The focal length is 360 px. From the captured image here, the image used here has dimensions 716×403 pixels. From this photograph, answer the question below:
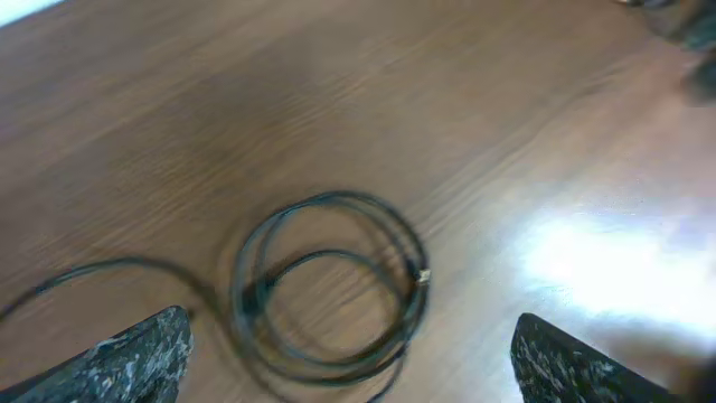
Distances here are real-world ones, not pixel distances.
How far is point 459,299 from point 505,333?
0.058 meters

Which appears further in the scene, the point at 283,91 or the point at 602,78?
the point at 602,78

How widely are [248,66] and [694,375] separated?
0.582 m

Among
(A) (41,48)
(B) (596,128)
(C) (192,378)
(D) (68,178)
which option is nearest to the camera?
(C) (192,378)

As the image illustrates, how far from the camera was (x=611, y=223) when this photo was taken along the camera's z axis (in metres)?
0.417

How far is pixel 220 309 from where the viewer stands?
0.320m

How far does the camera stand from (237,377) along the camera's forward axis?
30.9 centimetres

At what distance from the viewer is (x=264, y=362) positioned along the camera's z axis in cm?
31.6

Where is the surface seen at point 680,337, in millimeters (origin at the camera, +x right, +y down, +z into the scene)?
(355, 149, 397)

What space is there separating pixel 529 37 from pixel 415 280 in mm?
349

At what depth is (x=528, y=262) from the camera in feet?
1.265

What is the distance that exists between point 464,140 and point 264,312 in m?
0.277

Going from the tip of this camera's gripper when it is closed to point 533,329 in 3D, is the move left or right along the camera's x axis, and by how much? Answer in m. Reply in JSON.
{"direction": "right", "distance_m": 0.043}

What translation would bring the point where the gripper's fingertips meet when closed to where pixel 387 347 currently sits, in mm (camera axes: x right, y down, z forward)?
(28, 102, 243)

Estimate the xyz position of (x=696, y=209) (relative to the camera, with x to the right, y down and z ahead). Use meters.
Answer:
(0.418, 0.009, 0.445)

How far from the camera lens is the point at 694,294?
0.414 meters

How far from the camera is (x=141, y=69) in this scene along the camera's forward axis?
1.186 ft

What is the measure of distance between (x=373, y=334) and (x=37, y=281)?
0.952 feet

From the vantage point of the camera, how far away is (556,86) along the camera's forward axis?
451 mm

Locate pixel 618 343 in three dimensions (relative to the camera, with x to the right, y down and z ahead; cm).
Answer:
(27.6, 15.0, 38.2)

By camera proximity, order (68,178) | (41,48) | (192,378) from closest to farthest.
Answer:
(192,378) → (68,178) → (41,48)

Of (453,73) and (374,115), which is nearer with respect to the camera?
(374,115)

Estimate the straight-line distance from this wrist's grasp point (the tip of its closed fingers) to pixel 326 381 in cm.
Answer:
26.0

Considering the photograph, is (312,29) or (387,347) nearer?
(387,347)

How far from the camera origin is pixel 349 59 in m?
0.408

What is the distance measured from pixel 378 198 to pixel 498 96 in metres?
0.199

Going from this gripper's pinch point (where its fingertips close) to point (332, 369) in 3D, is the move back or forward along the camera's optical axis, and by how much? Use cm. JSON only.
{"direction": "forward", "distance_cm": 23.0}
